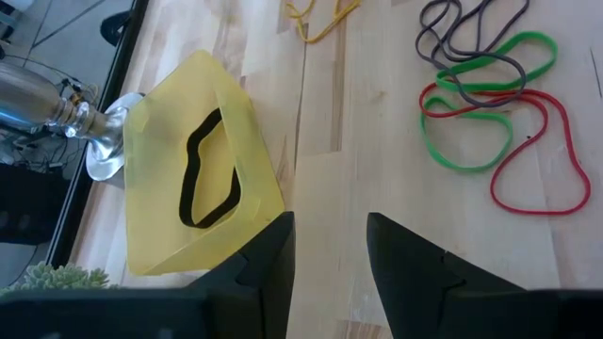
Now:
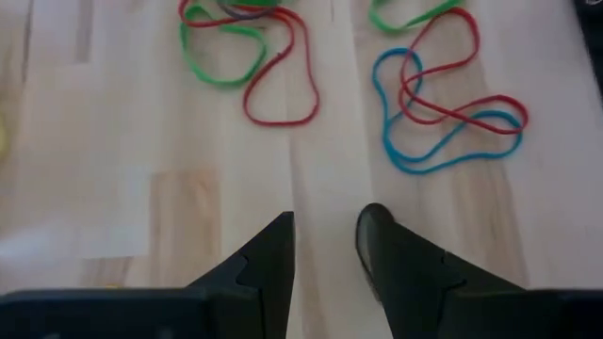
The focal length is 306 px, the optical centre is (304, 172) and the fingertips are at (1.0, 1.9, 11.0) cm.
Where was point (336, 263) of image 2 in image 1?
out of view
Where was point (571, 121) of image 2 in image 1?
out of view
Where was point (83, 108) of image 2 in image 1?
[337, 190]
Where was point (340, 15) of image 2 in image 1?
out of view
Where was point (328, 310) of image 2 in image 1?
out of view
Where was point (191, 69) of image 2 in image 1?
[433, 156]
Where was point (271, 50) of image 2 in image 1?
[520, 134]
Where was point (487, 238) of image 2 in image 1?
out of view
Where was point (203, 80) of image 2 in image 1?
[445, 166]
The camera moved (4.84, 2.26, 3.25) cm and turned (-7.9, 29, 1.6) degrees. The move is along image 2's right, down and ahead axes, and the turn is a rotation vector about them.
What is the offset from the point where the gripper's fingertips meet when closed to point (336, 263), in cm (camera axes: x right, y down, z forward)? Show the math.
Match in image 1: out of view, so can't triangulate
Depth by eye ≈ 17.1 cm
Right of the camera = (x − centre x) × depth ÷ focal length = (336 − 304) × 17.1 ÷ 306 = 1.8 cm
Down from the camera = (y − centre y) × depth ÷ focal length = (263 − 172) × 17.1 ÷ 306 = 5.1 cm
From the fingertips = (right, down, depth) − fingertips = (1.8, 5.1, 17.1) − (1.0, 1.9, 11.0) = (0.8, 3.2, 6.1) cm
Would the fingertips close on that exact spot? no
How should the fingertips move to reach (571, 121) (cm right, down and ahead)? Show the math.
Match in image 1: out of view, so can't triangulate
Depth by eye ≈ 17.8 cm
Right of the camera ≈ 15.8 cm
Down from the camera ≈ -3.0 cm
From the fingertips = (right, down, depth) − fingertips = (15.8, -3.0, 17.8) − (1.0, 1.9, 11.0) = (14.8, -4.9, 6.8) cm
Would the fingertips close on that exact spot? no
